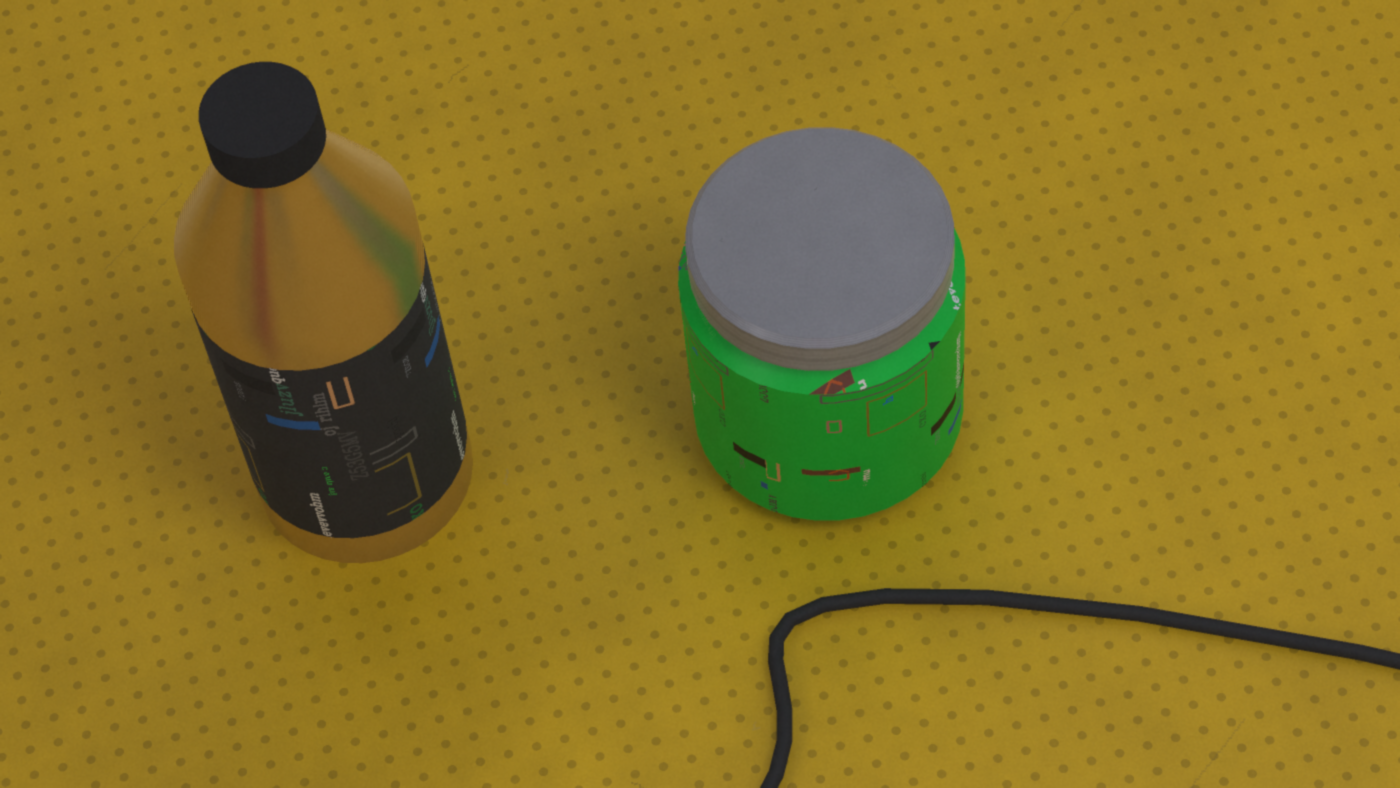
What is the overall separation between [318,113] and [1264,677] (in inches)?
12.11

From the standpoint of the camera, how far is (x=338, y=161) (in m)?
0.80

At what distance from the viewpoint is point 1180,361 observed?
935mm

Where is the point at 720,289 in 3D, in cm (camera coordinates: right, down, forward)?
(0.5, -2.8, 84.5)

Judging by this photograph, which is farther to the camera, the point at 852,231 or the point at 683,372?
the point at 683,372

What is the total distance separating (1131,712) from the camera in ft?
2.87

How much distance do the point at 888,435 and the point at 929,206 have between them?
0.217 feet

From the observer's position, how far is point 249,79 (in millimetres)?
789

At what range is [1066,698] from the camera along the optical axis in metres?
0.88

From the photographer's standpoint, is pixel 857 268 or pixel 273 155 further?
pixel 857 268

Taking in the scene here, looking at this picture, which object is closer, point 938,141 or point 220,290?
point 220,290

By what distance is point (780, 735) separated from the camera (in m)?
0.87

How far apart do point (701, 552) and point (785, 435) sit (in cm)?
5.8

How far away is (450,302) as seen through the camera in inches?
37.88

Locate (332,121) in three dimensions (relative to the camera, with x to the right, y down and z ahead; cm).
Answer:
(-11.7, -8.7, 100.2)

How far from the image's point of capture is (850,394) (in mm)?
850

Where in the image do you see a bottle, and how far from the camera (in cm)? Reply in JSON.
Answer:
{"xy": [321, 323], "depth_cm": 81.2}
